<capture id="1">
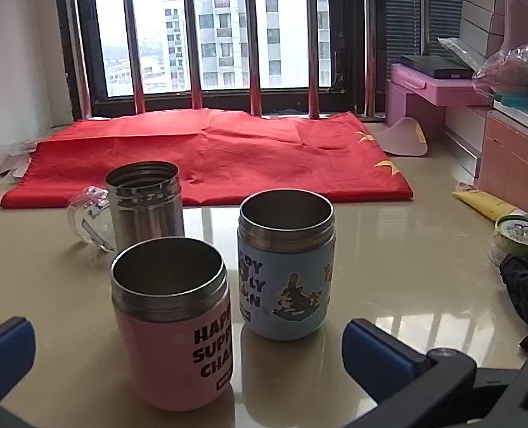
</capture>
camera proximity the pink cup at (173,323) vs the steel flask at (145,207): the pink cup
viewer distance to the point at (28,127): 39.2 in
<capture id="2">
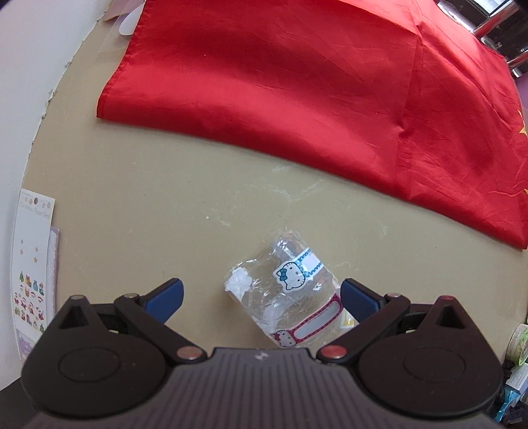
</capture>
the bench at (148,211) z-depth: 8.1 in
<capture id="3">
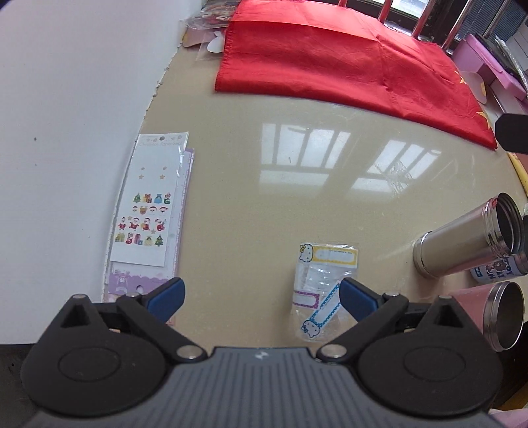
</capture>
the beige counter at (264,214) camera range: 11.6 in
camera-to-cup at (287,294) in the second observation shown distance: 5.8 in
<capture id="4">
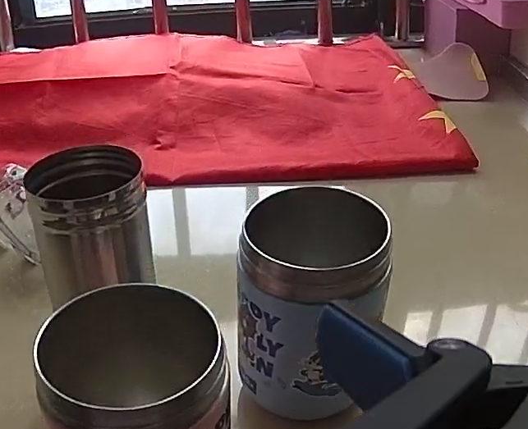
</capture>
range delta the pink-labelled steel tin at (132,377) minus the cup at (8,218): -6.6 in
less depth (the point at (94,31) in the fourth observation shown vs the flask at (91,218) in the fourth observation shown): the flask at (91,218) in the fourth observation shown
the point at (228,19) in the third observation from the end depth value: 7.4 in
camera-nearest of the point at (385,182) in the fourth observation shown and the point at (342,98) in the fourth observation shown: the point at (385,182) in the fourth observation shown
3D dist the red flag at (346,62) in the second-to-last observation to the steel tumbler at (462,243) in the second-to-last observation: 15.0 in
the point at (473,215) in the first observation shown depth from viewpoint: 24.9 in
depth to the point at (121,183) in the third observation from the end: 8.0 in
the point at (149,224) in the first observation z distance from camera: 14.9 in
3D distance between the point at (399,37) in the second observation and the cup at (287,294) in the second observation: 11.3 in
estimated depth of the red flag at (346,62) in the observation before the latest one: 15.1 in
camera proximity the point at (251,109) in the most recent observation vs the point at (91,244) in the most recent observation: the point at (91,244) in the most recent observation
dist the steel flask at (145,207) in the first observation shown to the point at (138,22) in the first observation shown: 30.8 in
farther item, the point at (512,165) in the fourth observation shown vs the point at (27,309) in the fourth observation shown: the point at (512,165) in the fourth observation shown
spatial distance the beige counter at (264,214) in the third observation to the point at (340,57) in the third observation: 13.8 in
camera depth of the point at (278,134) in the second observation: 8.1 in
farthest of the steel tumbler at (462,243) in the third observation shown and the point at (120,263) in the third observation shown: the point at (120,263) in the third observation shown
